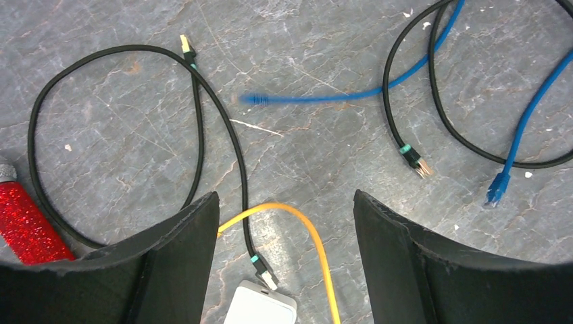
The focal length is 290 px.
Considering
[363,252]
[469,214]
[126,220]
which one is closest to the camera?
[363,252]

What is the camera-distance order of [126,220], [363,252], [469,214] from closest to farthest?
[363,252] → [469,214] → [126,220]

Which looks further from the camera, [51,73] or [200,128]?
[51,73]

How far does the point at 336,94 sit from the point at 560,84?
248mm

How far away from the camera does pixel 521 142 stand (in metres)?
0.323

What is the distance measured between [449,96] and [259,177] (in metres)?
0.235

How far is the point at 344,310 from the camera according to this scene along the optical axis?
1.063ft

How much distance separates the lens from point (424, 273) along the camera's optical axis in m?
0.073

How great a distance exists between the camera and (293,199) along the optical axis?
1.097 ft

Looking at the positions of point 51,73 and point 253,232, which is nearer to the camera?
point 253,232

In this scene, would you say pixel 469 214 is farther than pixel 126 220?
No

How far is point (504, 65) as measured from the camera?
32.8 centimetres

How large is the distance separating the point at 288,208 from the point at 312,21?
0.221 meters

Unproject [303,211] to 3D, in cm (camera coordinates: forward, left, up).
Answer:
(33.3, -1.3, -5.5)

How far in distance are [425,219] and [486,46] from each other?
0.687 feet

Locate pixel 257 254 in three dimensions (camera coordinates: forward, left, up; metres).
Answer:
(0.331, 0.038, -0.104)

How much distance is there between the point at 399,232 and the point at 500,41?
35.3 centimetres

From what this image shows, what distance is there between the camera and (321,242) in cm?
33.0

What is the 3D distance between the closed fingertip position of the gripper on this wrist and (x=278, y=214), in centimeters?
19.0

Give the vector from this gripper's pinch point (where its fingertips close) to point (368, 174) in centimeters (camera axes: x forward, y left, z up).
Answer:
(18.1, -8.9, 0.6)

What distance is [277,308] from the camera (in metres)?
0.307

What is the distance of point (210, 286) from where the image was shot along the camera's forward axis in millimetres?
335

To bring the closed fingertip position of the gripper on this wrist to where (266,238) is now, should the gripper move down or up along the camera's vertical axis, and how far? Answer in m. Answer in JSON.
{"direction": "down", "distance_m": 0.068}

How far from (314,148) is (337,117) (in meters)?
0.044

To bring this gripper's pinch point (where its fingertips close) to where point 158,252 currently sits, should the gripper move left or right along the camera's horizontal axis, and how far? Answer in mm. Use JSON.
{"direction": "left", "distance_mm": 34}

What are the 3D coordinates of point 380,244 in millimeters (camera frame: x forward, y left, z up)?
(107, -32, -30)

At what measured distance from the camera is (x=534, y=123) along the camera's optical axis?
0.323 meters
